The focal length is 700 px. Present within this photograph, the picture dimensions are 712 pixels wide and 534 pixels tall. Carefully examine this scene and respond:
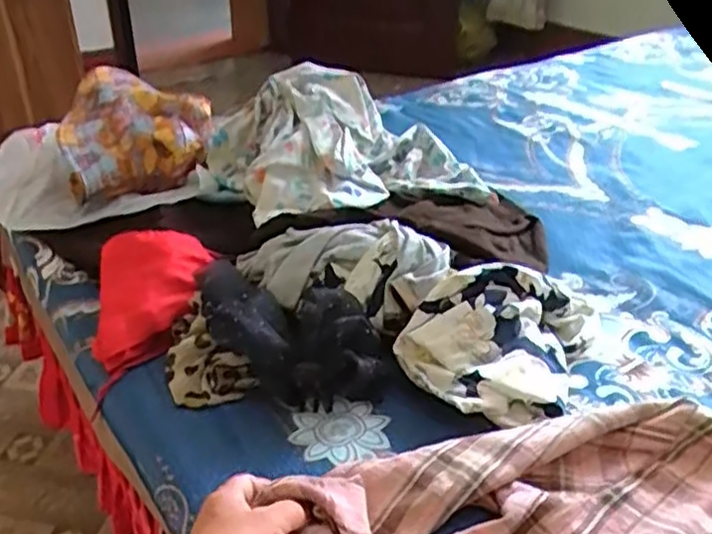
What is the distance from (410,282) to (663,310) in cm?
30.3

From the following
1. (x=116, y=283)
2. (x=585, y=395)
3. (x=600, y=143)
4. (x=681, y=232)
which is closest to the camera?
(x=585, y=395)

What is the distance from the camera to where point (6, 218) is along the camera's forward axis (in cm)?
94.7

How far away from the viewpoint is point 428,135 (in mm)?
998

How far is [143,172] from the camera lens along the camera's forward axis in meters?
0.88

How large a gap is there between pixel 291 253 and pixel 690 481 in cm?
41.9

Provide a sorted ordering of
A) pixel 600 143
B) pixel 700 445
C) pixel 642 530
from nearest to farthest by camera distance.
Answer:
pixel 642 530
pixel 700 445
pixel 600 143

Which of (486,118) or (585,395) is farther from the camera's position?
(486,118)

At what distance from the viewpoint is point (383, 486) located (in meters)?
0.55

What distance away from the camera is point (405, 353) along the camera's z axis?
0.67 metres

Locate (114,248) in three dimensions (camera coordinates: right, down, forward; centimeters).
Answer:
(-25.9, -2.0, 75.0)

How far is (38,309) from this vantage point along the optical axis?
2.848ft

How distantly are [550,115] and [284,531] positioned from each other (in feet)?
3.23

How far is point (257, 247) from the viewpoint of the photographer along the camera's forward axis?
76.9cm

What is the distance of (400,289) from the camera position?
27.46 inches

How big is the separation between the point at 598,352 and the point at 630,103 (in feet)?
2.48

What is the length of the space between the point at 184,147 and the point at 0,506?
2.331 feet

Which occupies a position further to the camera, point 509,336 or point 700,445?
point 509,336

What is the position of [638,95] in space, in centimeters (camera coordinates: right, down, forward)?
(54.1, -32.9, 133.6)

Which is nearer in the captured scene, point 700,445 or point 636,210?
point 700,445

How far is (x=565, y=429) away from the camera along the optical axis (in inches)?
22.74

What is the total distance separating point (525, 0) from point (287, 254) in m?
2.06

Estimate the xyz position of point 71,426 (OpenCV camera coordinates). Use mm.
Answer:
(-394, 221, 967)
